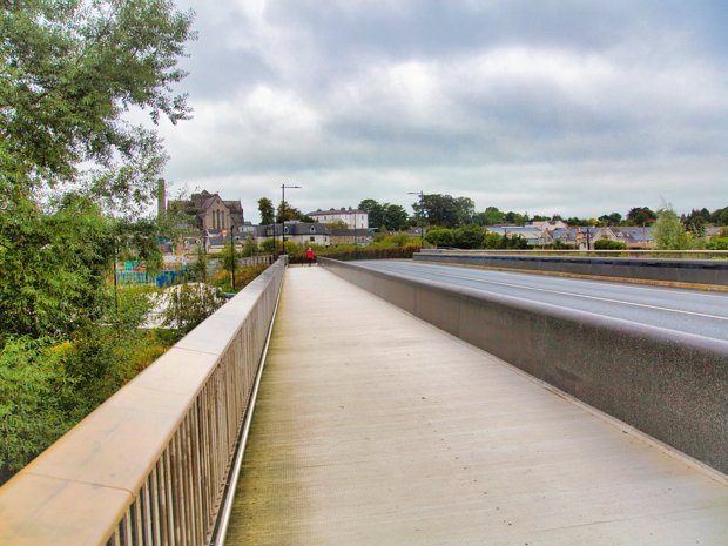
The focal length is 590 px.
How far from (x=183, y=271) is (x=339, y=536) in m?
33.0

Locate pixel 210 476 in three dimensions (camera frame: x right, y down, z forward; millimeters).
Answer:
(-812, 1076, 3107)

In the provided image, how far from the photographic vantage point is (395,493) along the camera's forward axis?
3697 millimetres

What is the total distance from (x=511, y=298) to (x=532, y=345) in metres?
1.07

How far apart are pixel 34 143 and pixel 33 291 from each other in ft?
15.7

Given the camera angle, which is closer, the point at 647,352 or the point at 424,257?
the point at 647,352

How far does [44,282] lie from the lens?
46.1 feet

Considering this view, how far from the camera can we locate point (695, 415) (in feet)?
13.2

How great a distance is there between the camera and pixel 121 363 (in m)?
17.2

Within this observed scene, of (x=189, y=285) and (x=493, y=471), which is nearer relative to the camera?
(x=493, y=471)

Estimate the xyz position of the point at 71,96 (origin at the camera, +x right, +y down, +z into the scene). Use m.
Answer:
(-8.16, -4.90, 16.33)

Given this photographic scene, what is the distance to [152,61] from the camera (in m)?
18.6

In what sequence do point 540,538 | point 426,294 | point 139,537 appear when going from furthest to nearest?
point 426,294, point 540,538, point 139,537

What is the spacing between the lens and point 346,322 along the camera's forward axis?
12297mm

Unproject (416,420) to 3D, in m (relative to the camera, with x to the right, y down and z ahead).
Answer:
(0.47, 1.32, 5.25)

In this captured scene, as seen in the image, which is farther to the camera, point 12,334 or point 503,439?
point 12,334

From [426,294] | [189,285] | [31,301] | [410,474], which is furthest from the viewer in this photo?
[189,285]

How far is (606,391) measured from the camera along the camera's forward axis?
5164mm

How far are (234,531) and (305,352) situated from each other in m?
5.63

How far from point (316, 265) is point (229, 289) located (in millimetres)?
9602

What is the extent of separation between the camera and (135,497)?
156 cm

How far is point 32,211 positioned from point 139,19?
7.44 m

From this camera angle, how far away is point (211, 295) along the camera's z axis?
33.4 meters
